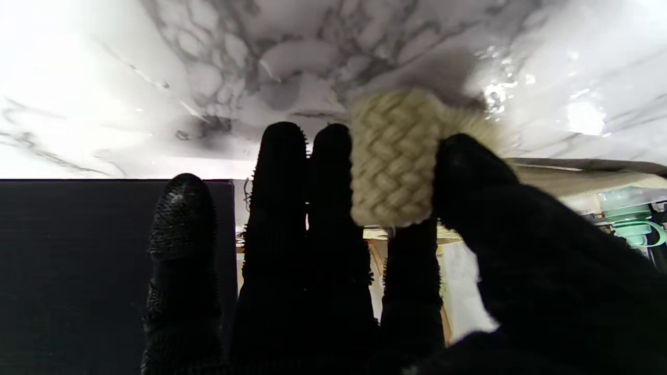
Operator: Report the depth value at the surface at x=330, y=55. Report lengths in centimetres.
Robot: 7.7 centimetres or so.
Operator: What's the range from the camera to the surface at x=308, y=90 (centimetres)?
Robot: Roughly 9.1 centimetres.
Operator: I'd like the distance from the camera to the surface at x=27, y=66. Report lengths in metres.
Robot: About 0.068 metres.
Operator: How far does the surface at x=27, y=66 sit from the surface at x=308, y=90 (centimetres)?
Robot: 7.1 centimetres or so.
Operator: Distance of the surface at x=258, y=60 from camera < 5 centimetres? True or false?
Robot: False.
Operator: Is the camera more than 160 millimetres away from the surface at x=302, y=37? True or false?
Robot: False.
